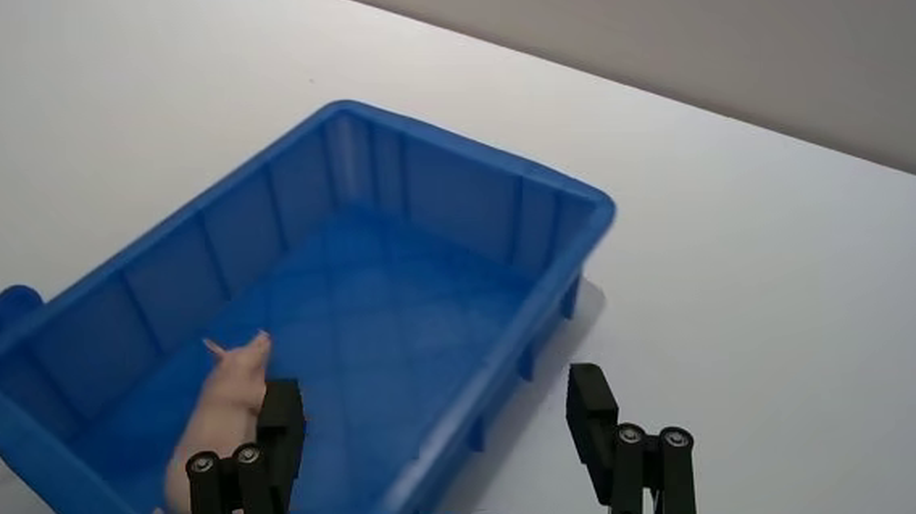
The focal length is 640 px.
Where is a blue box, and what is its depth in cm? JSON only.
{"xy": [407, 255], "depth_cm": 38.0}
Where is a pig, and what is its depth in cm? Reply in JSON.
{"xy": [223, 419], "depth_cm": 26.7}
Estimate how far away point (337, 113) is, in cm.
36.9
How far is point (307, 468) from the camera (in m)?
0.286
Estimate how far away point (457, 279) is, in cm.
36.7
